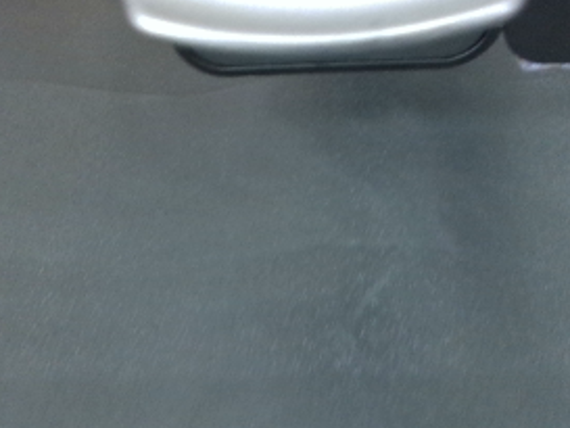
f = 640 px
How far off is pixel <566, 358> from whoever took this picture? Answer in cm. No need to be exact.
27 centimetres
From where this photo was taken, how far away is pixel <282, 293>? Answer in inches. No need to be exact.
12 inches
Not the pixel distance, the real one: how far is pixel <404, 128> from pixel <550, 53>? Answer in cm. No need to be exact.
12 centimetres
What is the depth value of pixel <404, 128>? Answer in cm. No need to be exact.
35 centimetres
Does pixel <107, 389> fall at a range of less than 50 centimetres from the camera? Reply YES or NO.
YES
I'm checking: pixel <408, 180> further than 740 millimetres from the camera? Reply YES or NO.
NO
